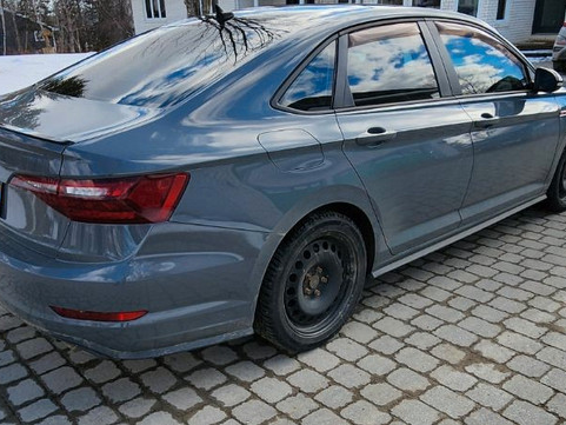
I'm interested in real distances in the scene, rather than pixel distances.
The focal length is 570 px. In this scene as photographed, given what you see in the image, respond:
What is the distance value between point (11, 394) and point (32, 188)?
1.05 meters

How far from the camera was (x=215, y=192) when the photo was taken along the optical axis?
2316 millimetres

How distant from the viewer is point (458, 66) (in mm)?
3601

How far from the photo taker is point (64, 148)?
2141 mm

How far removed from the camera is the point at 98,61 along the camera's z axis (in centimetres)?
333

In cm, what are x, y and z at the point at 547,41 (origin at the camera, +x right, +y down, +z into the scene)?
(940, -606, 2062)

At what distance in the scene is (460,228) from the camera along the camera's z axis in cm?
383

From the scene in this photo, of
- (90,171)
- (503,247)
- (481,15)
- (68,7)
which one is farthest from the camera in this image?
(68,7)

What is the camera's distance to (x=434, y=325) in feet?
10.6

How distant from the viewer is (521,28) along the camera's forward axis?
72.3 ft

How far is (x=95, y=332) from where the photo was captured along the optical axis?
7.37 feet

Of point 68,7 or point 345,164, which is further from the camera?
point 68,7

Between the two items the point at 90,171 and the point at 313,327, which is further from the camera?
the point at 313,327

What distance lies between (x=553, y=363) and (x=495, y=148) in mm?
1491

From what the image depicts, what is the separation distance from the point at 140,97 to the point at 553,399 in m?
2.34

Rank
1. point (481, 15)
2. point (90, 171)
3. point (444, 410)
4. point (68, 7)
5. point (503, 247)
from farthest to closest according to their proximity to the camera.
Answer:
1. point (68, 7)
2. point (481, 15)
3. point (503, 247)
4. point (444, 410)
5. point (90, 171)

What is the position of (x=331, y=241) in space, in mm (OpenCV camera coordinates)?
(249, 152, 2966)

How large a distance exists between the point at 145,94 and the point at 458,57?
6.72 ft

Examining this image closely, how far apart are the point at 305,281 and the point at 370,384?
1.91ft

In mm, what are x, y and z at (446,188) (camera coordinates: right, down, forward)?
(993, -143, 3507)

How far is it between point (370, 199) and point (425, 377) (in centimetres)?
92

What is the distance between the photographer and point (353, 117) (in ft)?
9.50

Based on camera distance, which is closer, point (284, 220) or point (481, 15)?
point (284, 220)
